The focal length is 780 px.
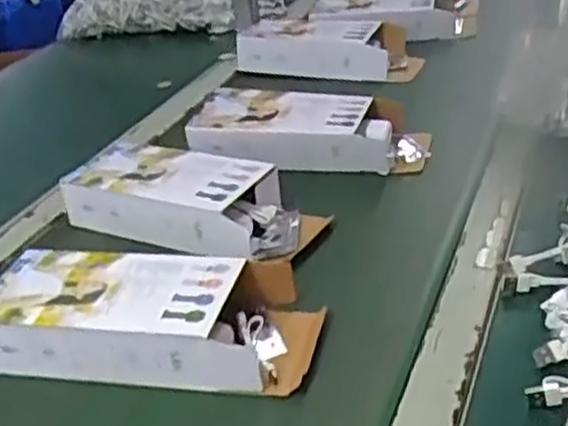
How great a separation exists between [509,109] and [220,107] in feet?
1.02

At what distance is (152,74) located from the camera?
1.28m

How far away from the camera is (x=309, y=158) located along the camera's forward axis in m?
0.80

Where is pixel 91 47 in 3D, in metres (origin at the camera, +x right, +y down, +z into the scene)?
(-0.333, -0.287, 1.369)

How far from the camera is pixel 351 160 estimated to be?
31.48 inches

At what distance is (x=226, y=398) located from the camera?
547mm

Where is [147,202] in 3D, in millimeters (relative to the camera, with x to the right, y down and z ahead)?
(-122, -9, 707)

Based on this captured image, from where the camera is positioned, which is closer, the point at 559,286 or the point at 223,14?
the point at 559,286

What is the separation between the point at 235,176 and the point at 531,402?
13.50 inches

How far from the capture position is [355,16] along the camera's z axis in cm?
110.9

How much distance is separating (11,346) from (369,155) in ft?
1.29

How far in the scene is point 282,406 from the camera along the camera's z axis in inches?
21.57

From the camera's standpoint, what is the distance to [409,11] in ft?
3.76

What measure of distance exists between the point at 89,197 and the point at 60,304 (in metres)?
0.18

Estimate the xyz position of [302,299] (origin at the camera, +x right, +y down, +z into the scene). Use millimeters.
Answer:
(15, 69, 624)

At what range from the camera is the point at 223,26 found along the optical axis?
128.6 cm

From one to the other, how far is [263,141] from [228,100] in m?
0.10

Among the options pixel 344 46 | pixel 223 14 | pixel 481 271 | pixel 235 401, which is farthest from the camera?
pixel 223 14

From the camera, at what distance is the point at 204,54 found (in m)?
1.25

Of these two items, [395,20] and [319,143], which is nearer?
[319,143]

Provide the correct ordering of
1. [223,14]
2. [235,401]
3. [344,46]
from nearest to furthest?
[235,401] → [344,46] → [223,14]

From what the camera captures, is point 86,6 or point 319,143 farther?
point 86,6
